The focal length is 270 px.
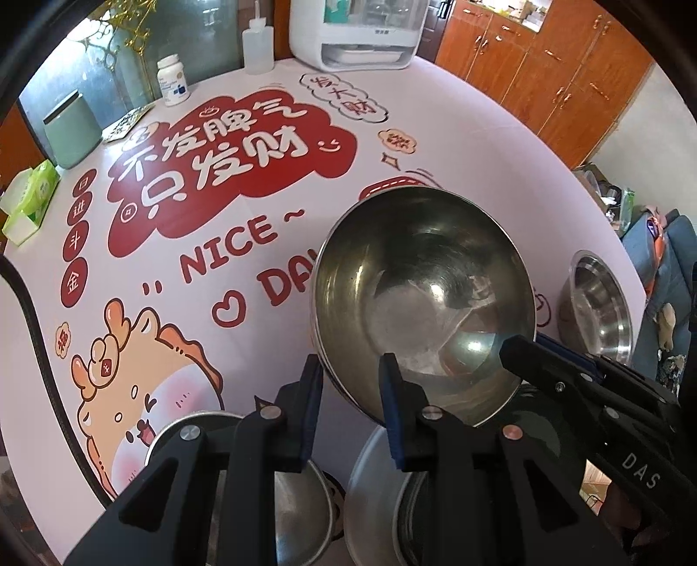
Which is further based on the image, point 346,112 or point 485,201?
point 346,112

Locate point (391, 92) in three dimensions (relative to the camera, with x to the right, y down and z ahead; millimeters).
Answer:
(81, -368, 376)

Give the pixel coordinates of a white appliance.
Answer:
(357, 39)

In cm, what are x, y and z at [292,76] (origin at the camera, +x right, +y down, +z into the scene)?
(-10.3, -41.4, 37.4)

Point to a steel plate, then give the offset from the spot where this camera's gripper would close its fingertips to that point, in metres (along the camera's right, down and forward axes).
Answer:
[379, 487], offset (0.022, 0.091, 0.011)

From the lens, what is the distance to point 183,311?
19.2 cm

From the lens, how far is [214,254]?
21.5 centimetres

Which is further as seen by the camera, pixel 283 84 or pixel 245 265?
pixel 283 84

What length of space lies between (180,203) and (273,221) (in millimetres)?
114

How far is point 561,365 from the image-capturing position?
0.296 ft

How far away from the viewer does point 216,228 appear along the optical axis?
0.225 metres

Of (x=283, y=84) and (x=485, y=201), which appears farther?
(x=283, y=84)

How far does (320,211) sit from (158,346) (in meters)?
0.190

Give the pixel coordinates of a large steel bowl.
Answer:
(417, 296)

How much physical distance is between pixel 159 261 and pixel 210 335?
0.097 meters

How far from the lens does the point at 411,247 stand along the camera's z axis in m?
0.157

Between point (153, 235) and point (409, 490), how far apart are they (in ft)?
1.017

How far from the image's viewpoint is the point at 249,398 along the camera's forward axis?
0.572 feet

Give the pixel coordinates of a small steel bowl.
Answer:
(279,500)

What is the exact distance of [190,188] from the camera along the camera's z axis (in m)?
0.242

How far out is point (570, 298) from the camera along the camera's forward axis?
0.191 meters
